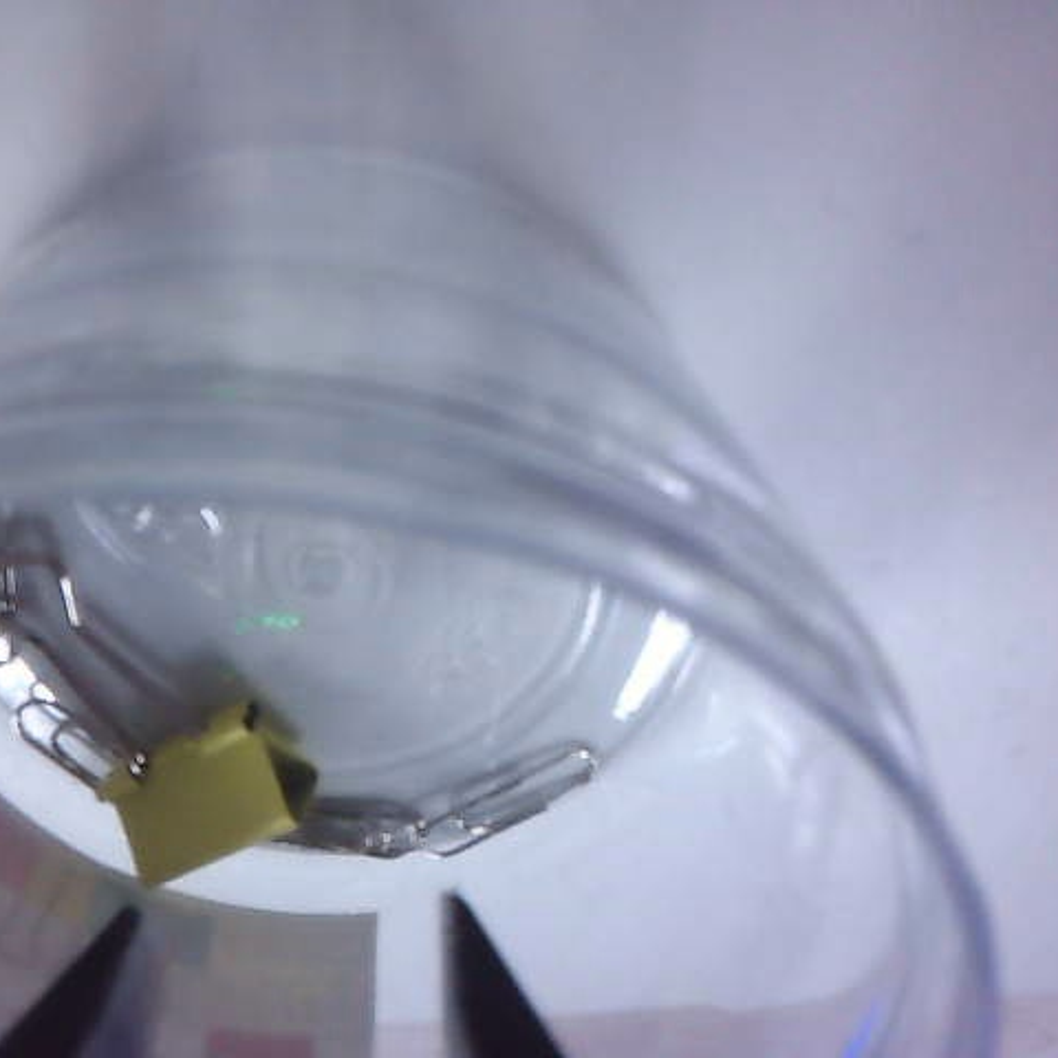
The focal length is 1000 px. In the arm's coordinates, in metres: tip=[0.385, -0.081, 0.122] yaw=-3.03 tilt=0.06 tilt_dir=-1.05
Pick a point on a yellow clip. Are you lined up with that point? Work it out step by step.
Yellow clip: at (228, 787)
Spot straight below the gripper: (337, 674)
Error right in the image ~ -0.015 m
Error up in the image ~ -0.013 m
Image right, in the arm's axes = (cos(yaw), sin(yaw)) = (cos(-3.03), sin(-3.03)) = (-0.994, -0.111)
Image up, in the arm's axes = (-sin(yaw), cos(yaw)) = (0.111, -0.994)
Move = error right * image right + error up * image up = -0.015 * (-0.994, -0.111) + (-0.013) * (0.111, -0.994) = (0.013, 0.015) m
New position = tip + move = (0.385, -0.081) + (0.013, 0.015) = (0.398, -0.066) m
Length of the move = sqrt(0.013**2 + 0.015**2) = 0.01985 m
Lined up (within 0.02 m)? 0.01985 < 0.02, so yes
